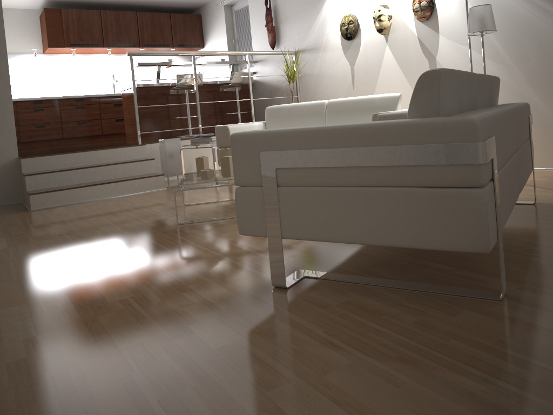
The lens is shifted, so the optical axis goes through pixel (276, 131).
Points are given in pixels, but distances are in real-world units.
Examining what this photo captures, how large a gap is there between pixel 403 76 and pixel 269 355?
415cm

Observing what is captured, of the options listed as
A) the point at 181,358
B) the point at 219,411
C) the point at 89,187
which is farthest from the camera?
the point at 89,187

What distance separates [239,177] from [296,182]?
248 mm

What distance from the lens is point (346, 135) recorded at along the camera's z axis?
1.54 meters

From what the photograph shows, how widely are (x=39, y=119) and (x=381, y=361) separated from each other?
750 cm

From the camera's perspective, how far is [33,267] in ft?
7.54

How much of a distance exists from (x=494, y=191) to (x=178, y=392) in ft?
3.43

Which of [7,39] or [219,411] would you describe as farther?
[7,39]

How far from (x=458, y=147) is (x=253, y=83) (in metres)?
6.38

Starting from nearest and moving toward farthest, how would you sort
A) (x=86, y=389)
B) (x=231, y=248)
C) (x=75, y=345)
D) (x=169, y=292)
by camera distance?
(x=86, y=389) → (x=75, y=345) → (x=169, y=292) → (x=231, y=248)

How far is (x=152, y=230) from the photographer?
2884 mm

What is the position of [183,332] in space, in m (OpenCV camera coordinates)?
(-0.28, 0.61, 1.44)

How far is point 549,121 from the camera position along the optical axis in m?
3.77

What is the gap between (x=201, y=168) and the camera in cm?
330

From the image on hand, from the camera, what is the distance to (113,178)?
469 centimetres

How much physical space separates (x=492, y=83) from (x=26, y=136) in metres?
7.01

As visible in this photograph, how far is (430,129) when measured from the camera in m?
1.39

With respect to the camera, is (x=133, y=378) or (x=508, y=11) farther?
(x=508, y=11)

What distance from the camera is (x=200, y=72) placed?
30.4ft

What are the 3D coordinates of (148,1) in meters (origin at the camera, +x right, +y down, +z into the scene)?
(-2.22, -2.26, 8.20)

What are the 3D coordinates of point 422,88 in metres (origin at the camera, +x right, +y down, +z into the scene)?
(0.48, -0.14, 1.55)

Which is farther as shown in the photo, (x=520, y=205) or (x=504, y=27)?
(x=504, y=27)

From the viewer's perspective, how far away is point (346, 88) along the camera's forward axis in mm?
5745
